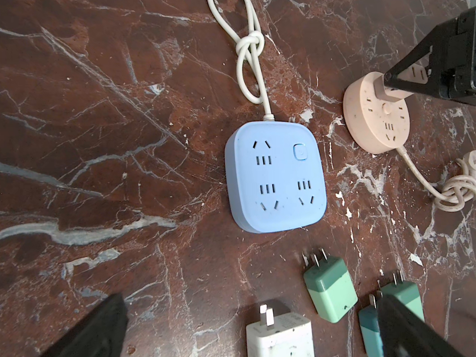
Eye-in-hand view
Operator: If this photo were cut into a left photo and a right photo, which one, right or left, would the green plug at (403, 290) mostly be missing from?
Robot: left
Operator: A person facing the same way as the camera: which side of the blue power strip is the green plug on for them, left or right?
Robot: right
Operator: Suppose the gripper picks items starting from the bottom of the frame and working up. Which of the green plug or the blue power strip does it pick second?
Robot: the blue power strip
